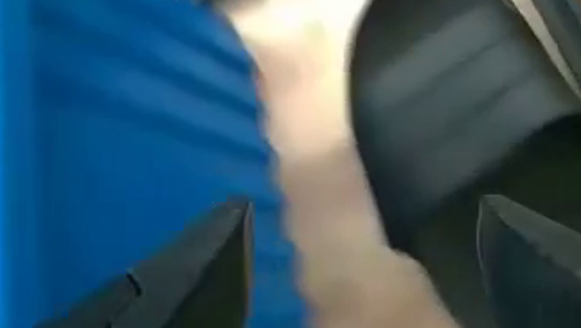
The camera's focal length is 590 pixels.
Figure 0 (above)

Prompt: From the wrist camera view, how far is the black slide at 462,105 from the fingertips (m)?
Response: Close to 0.165 metres.

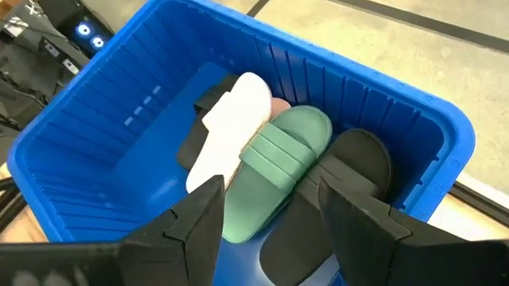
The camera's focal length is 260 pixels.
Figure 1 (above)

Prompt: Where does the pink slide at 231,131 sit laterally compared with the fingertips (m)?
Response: Roughly 0.048 metres to the left for the pink slide at 231,131.

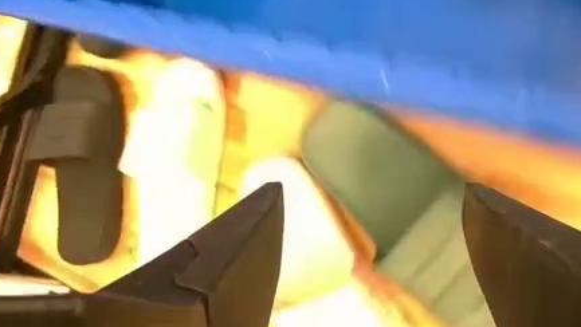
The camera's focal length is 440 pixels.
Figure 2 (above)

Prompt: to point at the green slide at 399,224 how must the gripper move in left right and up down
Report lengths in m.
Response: Jog 0.035 metres to the right and 0.146 metres down.

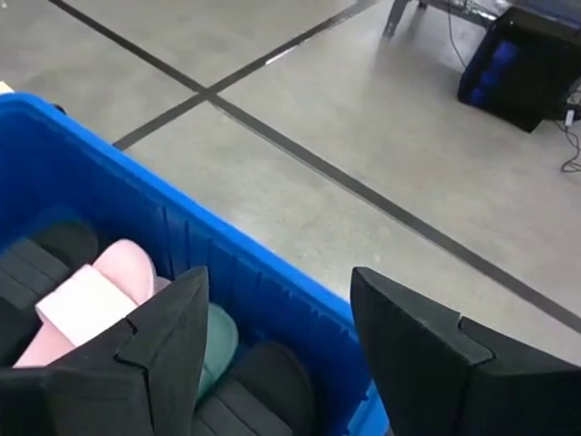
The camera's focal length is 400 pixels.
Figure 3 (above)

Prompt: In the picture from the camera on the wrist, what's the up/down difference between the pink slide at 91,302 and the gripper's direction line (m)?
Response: Move 0.183 metres down.

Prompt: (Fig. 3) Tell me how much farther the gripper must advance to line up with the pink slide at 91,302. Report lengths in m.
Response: I'd say 0.271 metres.

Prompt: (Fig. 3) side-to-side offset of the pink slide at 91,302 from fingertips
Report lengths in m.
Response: 0.187 metres to the left or so.

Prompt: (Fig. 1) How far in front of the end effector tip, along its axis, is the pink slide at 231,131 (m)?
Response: Around 0.318 metres forward.

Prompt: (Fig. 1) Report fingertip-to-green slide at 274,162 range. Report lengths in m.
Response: It measures 0.270 metres.

